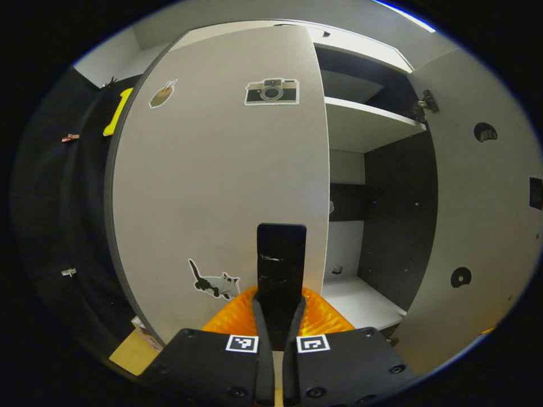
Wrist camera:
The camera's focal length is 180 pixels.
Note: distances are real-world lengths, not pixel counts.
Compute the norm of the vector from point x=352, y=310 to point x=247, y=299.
32.8cm.
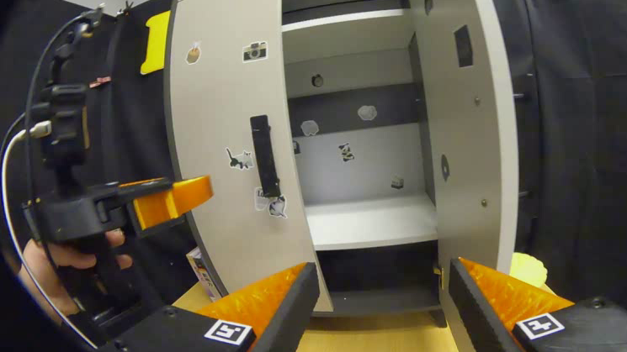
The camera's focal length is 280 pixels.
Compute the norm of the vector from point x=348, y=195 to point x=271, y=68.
44.7cm.
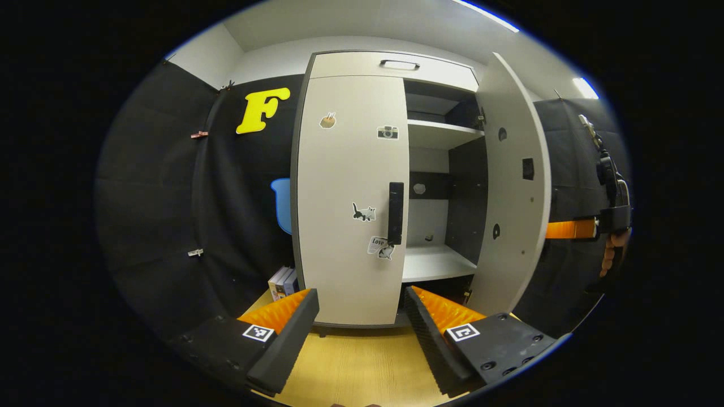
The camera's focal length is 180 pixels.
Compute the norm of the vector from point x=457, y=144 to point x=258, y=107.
98.9cm.
